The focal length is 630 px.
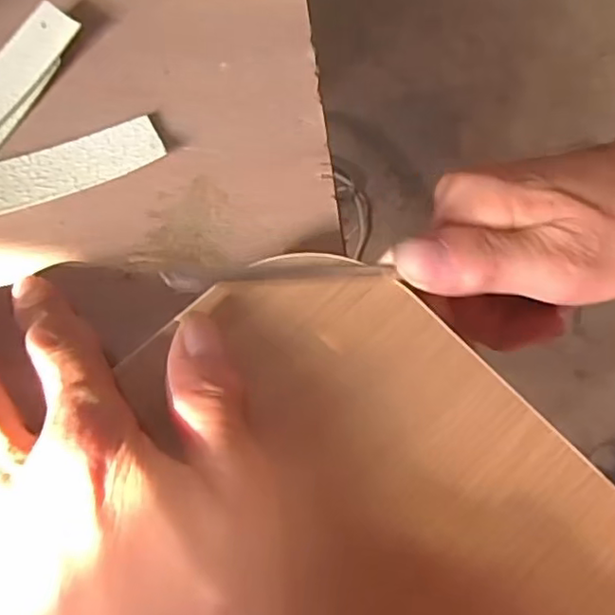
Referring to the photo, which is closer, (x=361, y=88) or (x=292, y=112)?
(x=292, y=112)

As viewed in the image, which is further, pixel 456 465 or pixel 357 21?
pixel 357 21

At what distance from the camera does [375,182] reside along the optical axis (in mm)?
1202

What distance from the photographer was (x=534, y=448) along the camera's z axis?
0.208 metres

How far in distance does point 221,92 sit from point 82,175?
0.069 metres

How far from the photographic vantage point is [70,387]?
189 mm

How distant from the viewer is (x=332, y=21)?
50.09 inches

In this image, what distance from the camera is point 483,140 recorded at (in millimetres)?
1244

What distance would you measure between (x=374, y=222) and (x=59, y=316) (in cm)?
98.4

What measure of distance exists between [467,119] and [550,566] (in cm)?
117.3

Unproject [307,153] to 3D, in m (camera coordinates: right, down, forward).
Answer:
(0.000, -0.063, 0.260)

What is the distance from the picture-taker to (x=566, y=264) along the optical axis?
0.738 ft

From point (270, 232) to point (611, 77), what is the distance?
1253 mm

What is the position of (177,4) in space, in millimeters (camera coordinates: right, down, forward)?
(-59, -137, 281)

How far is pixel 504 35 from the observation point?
1.299 metres

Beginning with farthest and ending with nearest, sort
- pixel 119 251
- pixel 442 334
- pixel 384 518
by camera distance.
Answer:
1. pixel 119 251
2. pixel 442 334
3. pixel 384 518

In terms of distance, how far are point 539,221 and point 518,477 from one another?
90 millimetres

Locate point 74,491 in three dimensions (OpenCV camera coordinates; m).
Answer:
(-0.064, 0.050, 0.168)

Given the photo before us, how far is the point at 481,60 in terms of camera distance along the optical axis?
50.43 inches

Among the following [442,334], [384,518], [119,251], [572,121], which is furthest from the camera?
[572,121]

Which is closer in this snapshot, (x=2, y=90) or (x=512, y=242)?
(x=512, y=242)

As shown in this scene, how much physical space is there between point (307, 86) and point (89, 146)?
9.5 cm

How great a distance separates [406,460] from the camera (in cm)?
20.5
